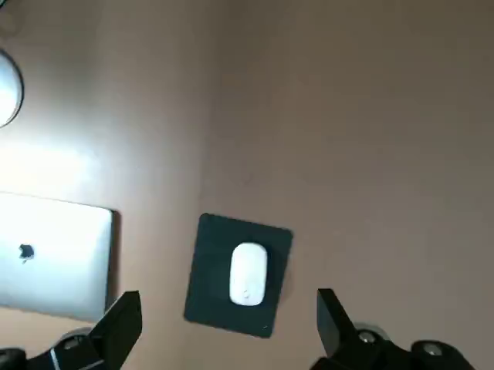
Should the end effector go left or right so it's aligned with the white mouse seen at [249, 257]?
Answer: Right.
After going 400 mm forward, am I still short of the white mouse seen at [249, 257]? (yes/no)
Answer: No.
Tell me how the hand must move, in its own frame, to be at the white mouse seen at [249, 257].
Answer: 10 mm to the right, 99 mm down, 321 mm forward.
